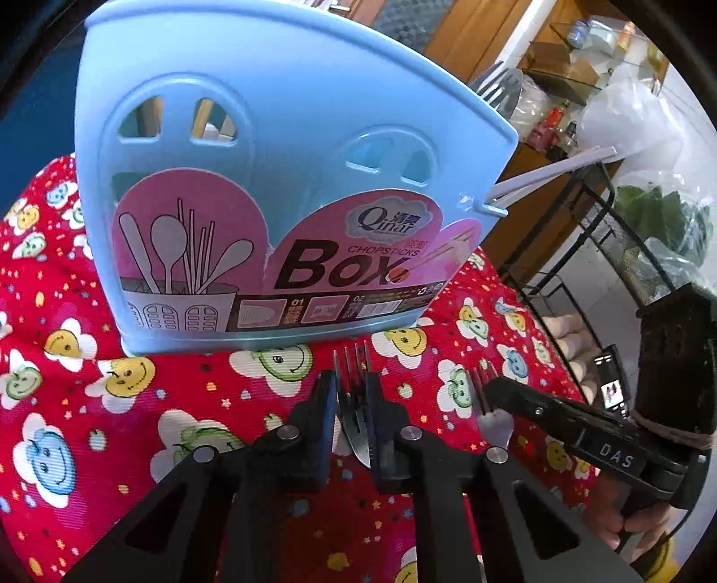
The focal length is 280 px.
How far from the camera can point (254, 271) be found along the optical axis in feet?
0.278

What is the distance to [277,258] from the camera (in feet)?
0.272

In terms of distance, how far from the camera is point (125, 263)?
6.3cm

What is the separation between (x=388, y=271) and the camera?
0.374 ft

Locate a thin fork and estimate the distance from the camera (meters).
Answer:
[489,408], 0.155 meters

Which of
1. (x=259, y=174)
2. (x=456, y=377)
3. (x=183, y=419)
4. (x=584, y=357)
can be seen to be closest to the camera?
(x=259, y=174)

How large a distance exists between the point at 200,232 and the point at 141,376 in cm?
7.0

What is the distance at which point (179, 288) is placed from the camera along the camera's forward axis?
0.257ft

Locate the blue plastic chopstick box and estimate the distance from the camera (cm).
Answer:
[269,180], 6.3 cm

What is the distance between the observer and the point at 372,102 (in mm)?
54

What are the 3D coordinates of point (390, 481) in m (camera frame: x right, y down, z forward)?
(0.010, 0.047, 0.064)

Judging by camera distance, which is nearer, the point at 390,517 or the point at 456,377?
the point at 390,517

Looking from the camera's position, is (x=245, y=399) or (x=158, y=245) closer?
(x=158, y=245)

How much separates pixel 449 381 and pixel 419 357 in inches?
1.01

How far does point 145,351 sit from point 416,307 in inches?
5.85

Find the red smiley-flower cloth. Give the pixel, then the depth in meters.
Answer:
[135,404], 0.076 meters

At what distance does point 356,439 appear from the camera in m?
0.115

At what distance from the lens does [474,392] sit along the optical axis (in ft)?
0.528

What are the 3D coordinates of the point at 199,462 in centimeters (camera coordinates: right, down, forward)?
(-4.2, 4.2, 5.9)

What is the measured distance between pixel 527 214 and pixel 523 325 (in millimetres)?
681
